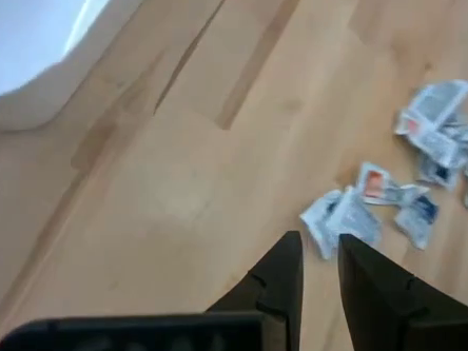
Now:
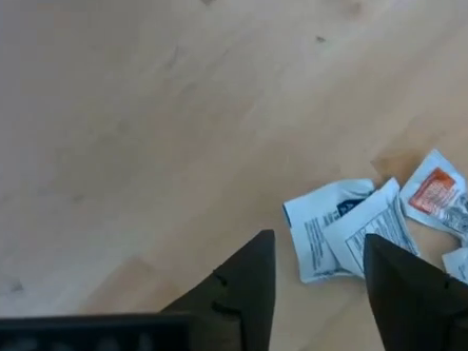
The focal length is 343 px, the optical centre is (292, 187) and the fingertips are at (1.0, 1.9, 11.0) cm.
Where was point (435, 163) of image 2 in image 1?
[368, 168]
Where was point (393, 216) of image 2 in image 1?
[358, 205]
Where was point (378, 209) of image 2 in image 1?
[348, 203]
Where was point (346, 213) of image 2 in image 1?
[333, 212]
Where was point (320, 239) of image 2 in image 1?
[326, 230]
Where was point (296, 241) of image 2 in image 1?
[313, 234]
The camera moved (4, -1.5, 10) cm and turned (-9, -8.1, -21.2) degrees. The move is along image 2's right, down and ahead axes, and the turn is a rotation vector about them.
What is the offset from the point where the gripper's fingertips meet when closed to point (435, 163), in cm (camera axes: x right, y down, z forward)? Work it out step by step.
Match in image 1: (368, 168)
Lens distortion: small
Without the rotation = (368, 168) rotated by (9, 8.1, 21.2) degrees = (434, 152)
Shift in y = 152 − 163 = -11 px
Pixels from centre = 152 − 187 = -35 px
Depth = (focal length × move down − pixels from centre × move ahead) / shift = (343 × (-1.5) − (-35) × 10) / (-11) = (-514.5 − (-350)) / (-11) = -164.5 / (-11) = 15.0 cm
Right of the camera = (x − centre x) × depth / focal length = (435 − 292) × 15.0 / 343 = 6.3 cm
Down from the camera = (y − centre y) × depth / focal length = (163 − 187) × 15.0 / 343 = -1.0 cm
Offset = (right, down, depth) − fingertips = (6.3, -1.0, 15.0) − (1.0, 1.9, 11.0) = (5.3, -2.9, 4.0) cm
Between the fingers? no
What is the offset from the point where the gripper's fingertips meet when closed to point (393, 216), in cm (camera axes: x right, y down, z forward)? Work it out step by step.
Match in image 1: (358, 205)
Lens distortion: small
Without the rotation = (358, 205) rotated by (9, 8.1, 21.2) degrees = (407, 184)
Shift in y = 184 − 216 = -32 px
Pixels from centre = 184 − 187 = -3 px
Depth = (focal length × move down − pixels from centre × move ahead) / shift = (343 × (-1.5) − (-3) × 10) / (-32) = (-514.5 − (-30)) / (-32) = -484.5 / (-32) = 15.1 cm
Right of the camera = (x − centre x) × depth / focal length = (393 − 292) × 15.1 / 343 = 4.4 cm
Down from the camera = (y − centre y) × depth / focal length = (216 − 187) × 15.1 / 343 = 1.3 cm
Offset = (right, down, depth) − fingertips = (4.4, 1.3, 15.1) − (1.0, 1.9, 11.0) = (3.4, -0.6, 4.1) cm
Between the fingers? no
